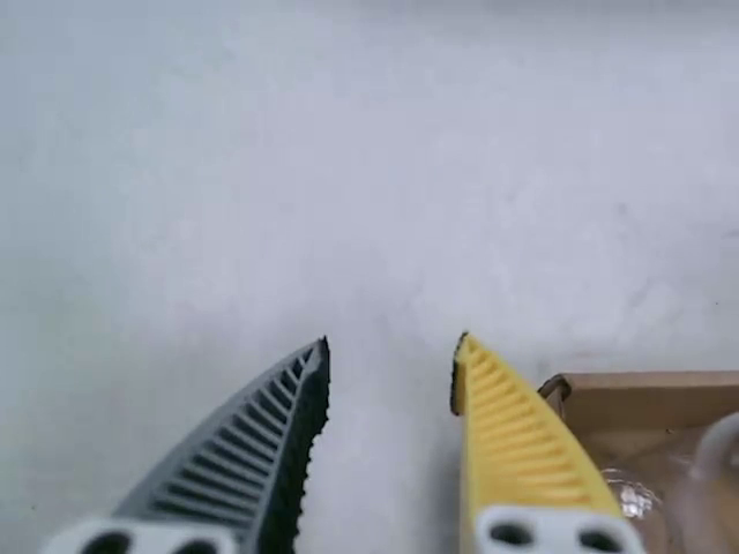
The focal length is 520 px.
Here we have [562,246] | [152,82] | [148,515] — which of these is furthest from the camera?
[152,82]

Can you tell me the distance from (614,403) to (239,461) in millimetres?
121

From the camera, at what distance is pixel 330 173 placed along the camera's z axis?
0.272 m

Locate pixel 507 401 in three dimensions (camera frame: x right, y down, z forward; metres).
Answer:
(0.028, 0.025, 0.107)

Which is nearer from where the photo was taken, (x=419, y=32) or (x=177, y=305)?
(x=177, y=305)

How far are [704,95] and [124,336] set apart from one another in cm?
33.1

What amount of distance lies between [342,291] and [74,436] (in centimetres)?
11.9

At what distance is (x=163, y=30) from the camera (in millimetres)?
344

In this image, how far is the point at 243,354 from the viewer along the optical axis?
8.56 inches

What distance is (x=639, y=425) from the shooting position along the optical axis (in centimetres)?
18.0

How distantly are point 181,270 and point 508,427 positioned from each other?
7.24 inches

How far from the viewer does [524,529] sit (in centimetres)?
7.6

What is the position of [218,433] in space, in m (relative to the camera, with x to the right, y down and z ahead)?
(-0.028, 0.029, 0.098)

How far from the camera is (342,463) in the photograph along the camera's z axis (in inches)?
7.63

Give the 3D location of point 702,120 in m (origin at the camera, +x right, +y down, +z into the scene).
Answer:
(0.182, -0.087, 0.286)

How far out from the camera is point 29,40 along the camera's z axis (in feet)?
1.119

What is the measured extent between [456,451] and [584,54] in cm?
25.7

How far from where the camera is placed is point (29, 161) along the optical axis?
0.280 m

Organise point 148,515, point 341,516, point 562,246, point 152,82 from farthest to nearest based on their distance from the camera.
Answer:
point 152,82, point 562,246, point 341,516, point 148,515

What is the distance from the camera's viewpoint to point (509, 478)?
0.088 m

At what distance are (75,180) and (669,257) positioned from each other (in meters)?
0.294

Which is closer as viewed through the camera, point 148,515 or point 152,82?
point 148,515
